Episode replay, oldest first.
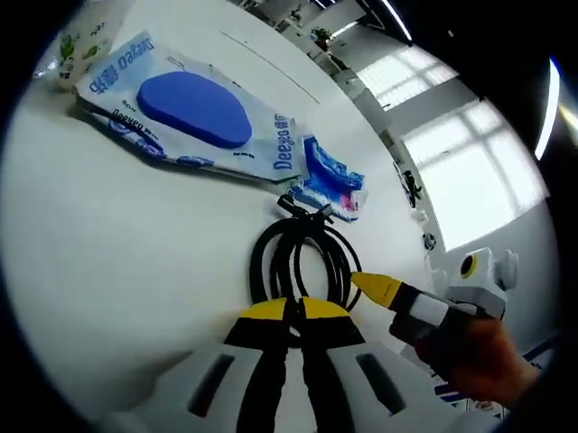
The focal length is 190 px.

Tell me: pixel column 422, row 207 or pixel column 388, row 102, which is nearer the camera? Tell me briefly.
Looks like pixel column 422, row 207.
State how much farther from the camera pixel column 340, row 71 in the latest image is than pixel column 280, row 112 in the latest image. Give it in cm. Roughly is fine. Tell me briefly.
It's 227cm deeper.
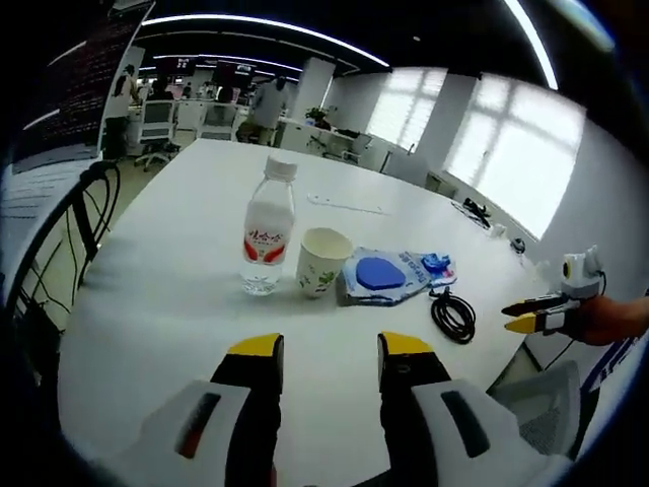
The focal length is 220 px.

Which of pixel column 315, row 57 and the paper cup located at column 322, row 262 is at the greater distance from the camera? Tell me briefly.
Pixel column 315, row 57 is the farther one.
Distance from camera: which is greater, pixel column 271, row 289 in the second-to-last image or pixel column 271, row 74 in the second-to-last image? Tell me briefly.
Pixel column 271, row 74 in the second-to-last image.
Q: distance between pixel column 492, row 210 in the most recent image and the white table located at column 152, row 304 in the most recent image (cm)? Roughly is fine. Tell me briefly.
Around 291cm, point to point.
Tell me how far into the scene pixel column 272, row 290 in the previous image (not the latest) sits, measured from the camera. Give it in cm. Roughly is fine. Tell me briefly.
Approximately 13cm.
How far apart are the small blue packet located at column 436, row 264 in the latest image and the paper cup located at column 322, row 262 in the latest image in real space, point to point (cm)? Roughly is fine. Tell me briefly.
About 34cm.
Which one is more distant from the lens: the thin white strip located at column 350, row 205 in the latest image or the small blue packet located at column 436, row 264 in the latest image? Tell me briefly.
The thin white strip is farther.
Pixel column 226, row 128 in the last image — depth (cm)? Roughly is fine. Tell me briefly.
Depth: 204cm.
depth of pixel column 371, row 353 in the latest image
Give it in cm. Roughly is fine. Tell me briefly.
That's 25cm.
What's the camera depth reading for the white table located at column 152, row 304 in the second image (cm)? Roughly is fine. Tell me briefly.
Depth: 19cm.
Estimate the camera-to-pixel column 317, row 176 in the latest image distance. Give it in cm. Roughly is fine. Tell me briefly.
Pixel column 317, row 176 in the latest image sits about 79cm away.
